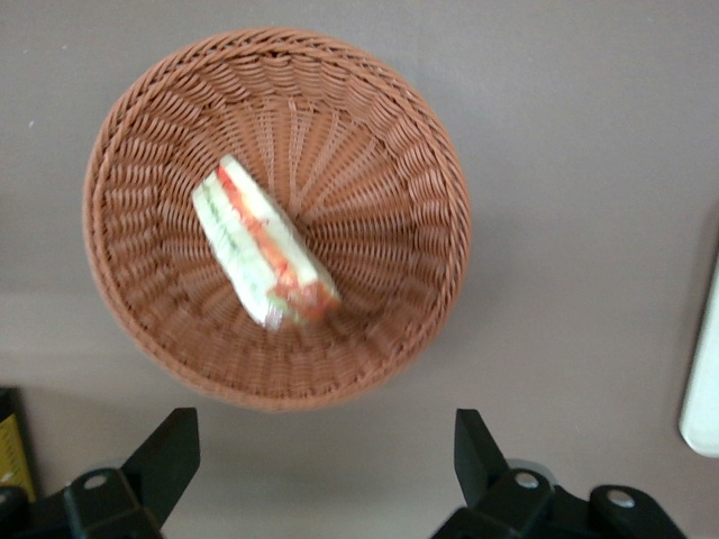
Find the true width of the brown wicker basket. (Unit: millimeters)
Somewhere near 288 mm.
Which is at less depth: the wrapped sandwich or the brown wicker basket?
It's the wrapped sandwich.
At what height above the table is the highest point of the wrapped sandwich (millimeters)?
Its top is 126 mm up.
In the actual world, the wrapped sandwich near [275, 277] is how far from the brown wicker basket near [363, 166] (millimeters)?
Around 137 mm, point to point.
